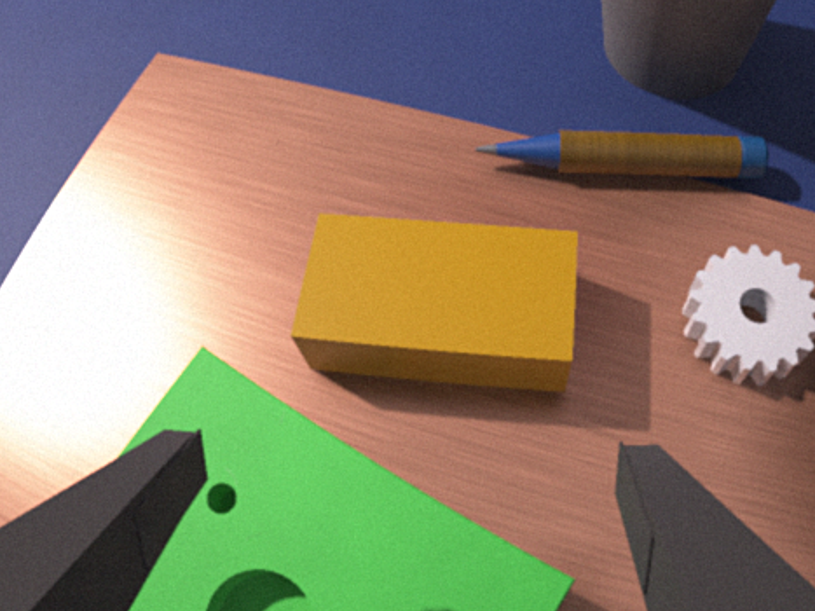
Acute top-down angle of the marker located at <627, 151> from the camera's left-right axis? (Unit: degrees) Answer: Around 5 deg.
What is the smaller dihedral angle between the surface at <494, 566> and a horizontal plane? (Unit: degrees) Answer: Around 0 deg.
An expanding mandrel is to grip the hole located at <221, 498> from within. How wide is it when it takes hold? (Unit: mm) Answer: Around 8 mm.
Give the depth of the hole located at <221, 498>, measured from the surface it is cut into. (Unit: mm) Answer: Around 9 mm.
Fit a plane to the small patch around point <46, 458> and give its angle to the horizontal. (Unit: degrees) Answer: Around 0 deg.
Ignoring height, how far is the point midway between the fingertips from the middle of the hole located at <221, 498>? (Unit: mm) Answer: Around 48 mm.
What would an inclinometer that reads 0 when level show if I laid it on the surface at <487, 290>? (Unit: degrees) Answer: Around 0 deg.
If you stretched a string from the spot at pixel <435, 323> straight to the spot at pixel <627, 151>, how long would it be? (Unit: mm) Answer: Around 83 mm.
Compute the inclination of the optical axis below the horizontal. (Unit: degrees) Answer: Around 63 deg.
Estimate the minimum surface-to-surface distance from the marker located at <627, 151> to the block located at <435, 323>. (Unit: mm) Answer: Around 32 mm.
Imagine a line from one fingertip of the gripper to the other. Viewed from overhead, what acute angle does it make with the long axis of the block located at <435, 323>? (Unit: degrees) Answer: Around 5 deg.
